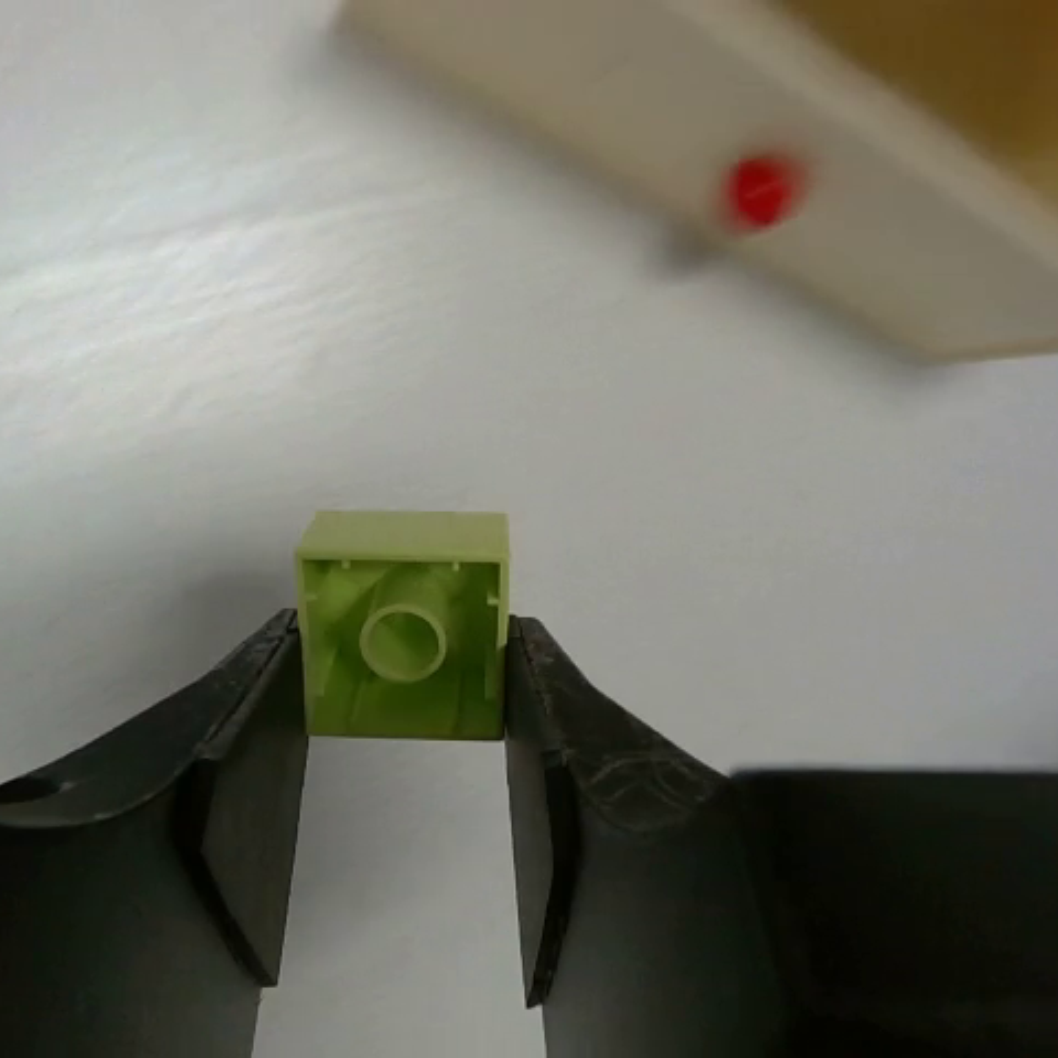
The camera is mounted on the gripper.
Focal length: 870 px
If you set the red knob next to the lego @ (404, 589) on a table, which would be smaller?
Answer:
red knob
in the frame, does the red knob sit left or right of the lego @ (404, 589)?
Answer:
right
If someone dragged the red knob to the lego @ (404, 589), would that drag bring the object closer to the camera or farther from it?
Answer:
closer
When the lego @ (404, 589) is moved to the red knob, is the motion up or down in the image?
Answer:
up
